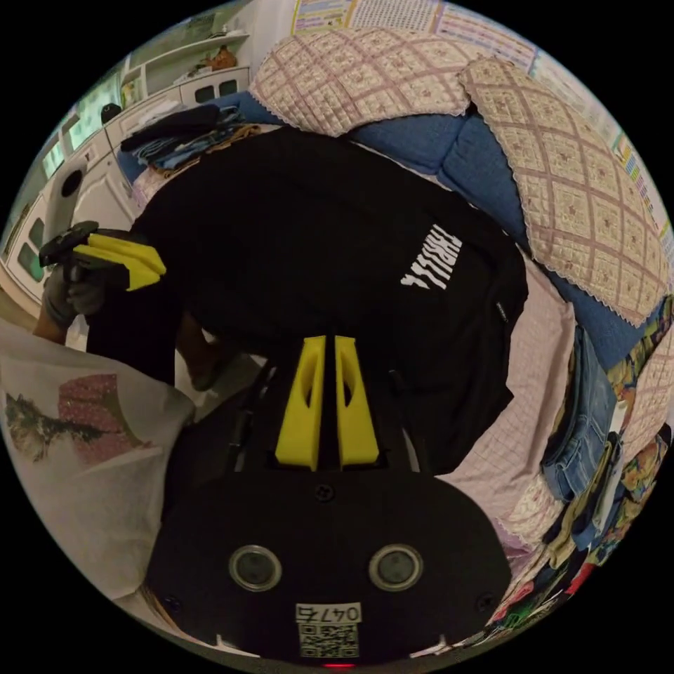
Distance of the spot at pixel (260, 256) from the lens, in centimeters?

29.9

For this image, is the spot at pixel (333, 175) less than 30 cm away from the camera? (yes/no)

No.

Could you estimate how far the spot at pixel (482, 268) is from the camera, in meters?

0.354

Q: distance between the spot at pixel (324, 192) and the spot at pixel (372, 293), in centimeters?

27.8

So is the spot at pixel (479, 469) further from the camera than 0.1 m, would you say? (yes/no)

Yes.

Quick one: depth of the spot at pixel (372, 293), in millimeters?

300

